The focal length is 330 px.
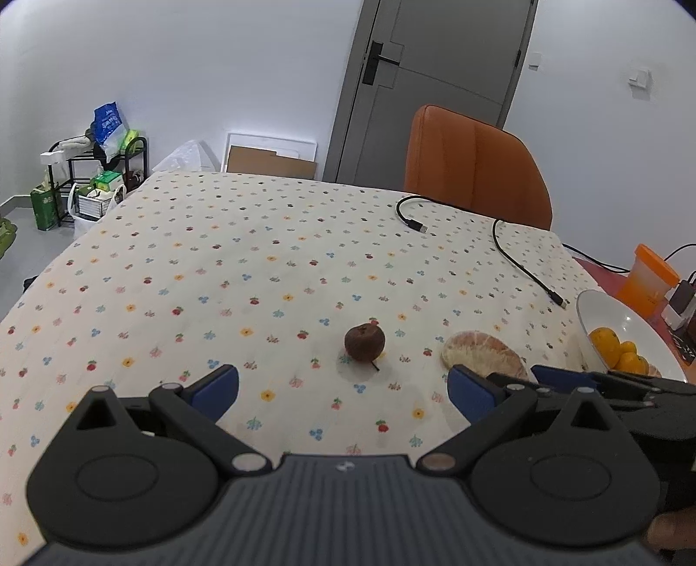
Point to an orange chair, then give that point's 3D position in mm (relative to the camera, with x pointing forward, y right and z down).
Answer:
[474, 166], at (627, 281, -271)

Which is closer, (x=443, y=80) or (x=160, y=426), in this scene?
(x=160, y=426)

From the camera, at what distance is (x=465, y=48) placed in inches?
46.80

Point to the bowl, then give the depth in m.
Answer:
(609,309), 0.290 m

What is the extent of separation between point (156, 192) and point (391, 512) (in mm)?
404

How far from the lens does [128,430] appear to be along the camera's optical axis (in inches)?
2.39

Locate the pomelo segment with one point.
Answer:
(483, 353)

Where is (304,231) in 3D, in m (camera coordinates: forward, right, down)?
(0.319, -0.041, -0.059)

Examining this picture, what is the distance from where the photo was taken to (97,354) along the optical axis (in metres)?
0.153

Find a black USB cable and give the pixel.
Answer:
(518, 266)

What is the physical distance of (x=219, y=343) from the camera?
0.188 m

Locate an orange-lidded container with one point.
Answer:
(650, 279)

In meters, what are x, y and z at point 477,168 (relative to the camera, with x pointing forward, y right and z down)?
(0.633, 0.289, -0.268)

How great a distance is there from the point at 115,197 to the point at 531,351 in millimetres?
1564

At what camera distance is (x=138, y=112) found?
124.6 cm

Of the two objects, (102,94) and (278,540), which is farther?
(102,94)

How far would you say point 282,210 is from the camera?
35.0 cm

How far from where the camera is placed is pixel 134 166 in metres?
1.361

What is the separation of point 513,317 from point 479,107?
1571 mm

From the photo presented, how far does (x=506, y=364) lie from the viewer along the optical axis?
0.203 m

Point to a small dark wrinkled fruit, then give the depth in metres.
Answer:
(364, 342), 0.194 metres

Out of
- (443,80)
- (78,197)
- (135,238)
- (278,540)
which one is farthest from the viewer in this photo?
(443,80)

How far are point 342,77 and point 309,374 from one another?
1.535m
